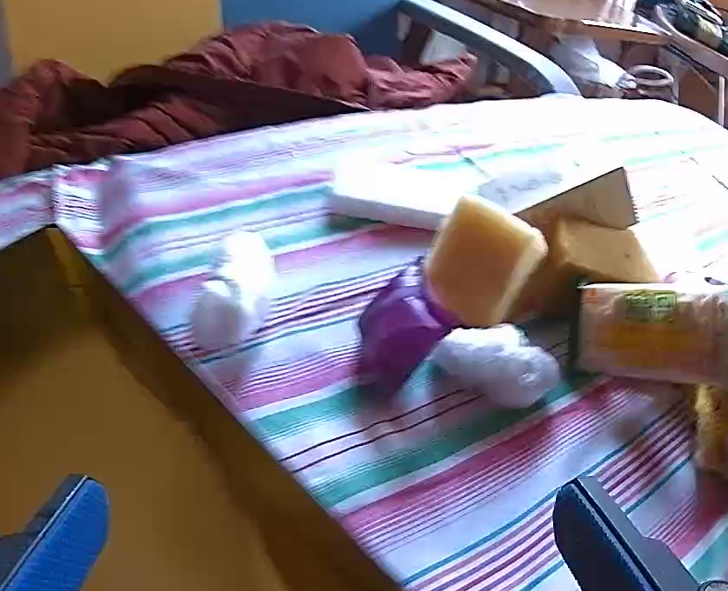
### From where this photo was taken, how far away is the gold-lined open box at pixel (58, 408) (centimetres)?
About 24.4 centimetres.

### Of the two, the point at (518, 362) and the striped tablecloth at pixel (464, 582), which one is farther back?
The point at (518, 362).

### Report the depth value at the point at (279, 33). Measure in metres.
About 0.603 metres.

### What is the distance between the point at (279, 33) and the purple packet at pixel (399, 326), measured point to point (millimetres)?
About 504 millimetres.

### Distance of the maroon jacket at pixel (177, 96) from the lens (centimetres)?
About 52.2 centimetres.

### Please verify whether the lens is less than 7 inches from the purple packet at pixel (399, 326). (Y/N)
N.

